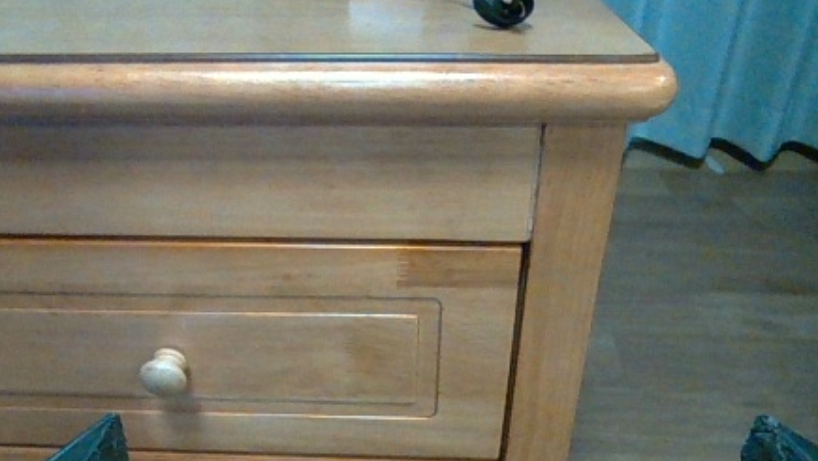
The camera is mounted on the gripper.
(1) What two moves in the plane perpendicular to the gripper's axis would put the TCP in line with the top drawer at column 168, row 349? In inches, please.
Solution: Left: 4.4 in and down: 6.8 in.
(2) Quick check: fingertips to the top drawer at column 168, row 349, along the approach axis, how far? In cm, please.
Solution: 25.3 cm.
